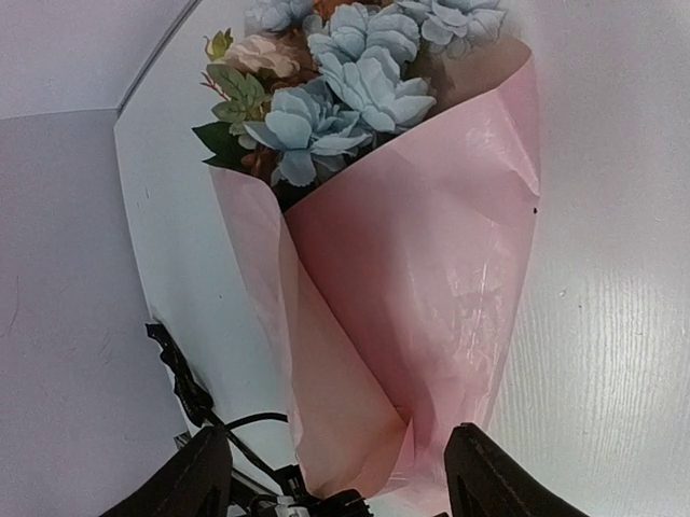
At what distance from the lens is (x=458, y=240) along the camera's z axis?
0.651 ft

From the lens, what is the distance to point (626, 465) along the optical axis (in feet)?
0.553

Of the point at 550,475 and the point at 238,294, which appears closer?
the point at 550,475

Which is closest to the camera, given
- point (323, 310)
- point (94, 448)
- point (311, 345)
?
point (311, 345)

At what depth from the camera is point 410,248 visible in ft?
0.687

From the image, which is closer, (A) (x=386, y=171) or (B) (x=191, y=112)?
(A) (x=386, y=171)

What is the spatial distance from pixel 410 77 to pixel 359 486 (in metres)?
0.262

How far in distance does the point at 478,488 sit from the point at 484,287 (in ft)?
0.465

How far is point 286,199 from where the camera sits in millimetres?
241

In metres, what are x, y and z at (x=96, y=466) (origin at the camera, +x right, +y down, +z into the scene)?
(-0.497, 0.430, 0.573)

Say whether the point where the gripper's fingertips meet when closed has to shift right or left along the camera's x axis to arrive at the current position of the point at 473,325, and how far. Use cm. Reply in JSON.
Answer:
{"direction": "right", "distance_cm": 7.8}

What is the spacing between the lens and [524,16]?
16.4cm

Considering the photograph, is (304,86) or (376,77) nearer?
(376,77)

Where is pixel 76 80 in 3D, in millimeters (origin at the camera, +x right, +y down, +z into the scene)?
(-456, -313, 486)

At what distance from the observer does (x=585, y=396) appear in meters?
0.187

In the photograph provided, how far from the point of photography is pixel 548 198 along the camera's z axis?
186mm

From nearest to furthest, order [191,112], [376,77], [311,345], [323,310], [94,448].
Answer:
[376,77] → [311,345] → [323,310] → [191,112] → [94,448]

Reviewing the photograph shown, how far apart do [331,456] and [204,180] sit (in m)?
0.350

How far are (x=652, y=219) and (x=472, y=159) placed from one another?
0.348ft

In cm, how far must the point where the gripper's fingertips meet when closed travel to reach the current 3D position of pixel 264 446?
46.0

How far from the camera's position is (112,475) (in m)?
0.593

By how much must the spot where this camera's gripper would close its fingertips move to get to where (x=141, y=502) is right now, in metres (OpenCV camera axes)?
(-0.040, -0.004, -0.040)

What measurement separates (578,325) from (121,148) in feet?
2.568

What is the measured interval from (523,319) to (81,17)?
595 mm

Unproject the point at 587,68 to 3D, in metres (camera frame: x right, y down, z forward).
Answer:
(0.134, -0.103, 0.150)

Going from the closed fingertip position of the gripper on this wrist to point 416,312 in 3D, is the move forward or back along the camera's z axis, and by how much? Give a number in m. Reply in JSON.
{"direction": "forward", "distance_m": 0.126}

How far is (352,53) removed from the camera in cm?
18.4
